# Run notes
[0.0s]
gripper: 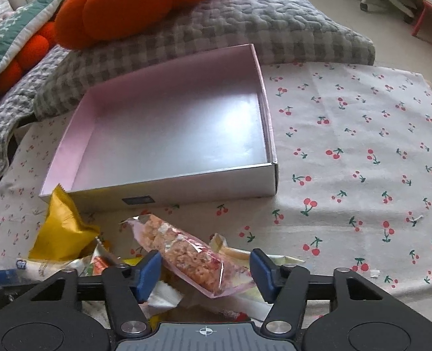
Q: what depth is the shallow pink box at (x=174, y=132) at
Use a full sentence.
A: Along the camera's viewing axis, the shallow pink box at (x=174, y=132) is 290 millimetres out.
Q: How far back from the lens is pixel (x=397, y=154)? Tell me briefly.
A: The depth at pixel (x=397, y=154) is 207 millimetres.
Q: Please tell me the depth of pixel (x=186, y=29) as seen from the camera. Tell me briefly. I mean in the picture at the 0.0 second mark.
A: The camera's distance to pixel (x=186, y=29) comes out to 331 millimetres.
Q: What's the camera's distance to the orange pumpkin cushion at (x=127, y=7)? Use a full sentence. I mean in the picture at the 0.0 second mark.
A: Measured from the camera, the orange pumpkin cushion at (x=127, y=7) is 275 millimetres away.
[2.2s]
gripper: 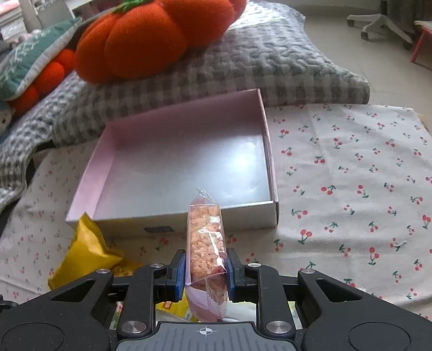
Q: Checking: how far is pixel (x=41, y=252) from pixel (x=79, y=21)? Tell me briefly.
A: Going straight from pixel (x=41, y=252) to pixel (x=79, y=21) covers 780 millimetres.
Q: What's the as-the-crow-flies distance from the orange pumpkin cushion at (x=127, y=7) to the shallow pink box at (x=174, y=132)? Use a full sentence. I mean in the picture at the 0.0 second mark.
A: Going straight from the orange pumpkin cushion at (x=127, y=7) to the shallow pink box at (x=174, y=132) covers 205 millimetres.
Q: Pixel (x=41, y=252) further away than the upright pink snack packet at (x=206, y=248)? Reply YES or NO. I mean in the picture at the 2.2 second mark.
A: YES
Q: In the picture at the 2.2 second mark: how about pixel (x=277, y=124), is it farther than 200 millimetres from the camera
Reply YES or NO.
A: YES
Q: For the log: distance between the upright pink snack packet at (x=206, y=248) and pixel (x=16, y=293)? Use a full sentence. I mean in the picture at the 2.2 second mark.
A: From the upright pink snack packet at (x=206, y=248) to pixel (x=16, y=293) it is 376 millimetres.
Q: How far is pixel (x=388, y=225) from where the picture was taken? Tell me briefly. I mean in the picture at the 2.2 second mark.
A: The camera sees pixel (x=388, y=225) at a depth of 215 millimetres.
